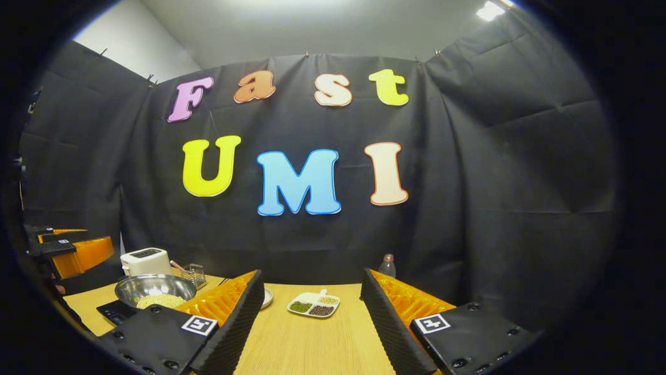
depth from camera for the point at (x=193, y=261)
Give it in millimeters. Roughly is fine. 778 mm.
Please report the distance between the lens and the point at (x=422, y=95). Give it in millimeters. Roughly is fine. 934 mm.
Is the point at (x=329, y=128) nearer to the point the photo was taken from than the point at (x=392, y=275)? No.
If you stretched a string from the point at (x=399, y=97) straight to the point at (x=392, y=275), how long would it be (millimeters)? Roughly is fine. 931 mm.
Estimate the distance from the camera to the point at (x=399, y=97). Give it in millimeters. Roughly is fine. 935 mm.
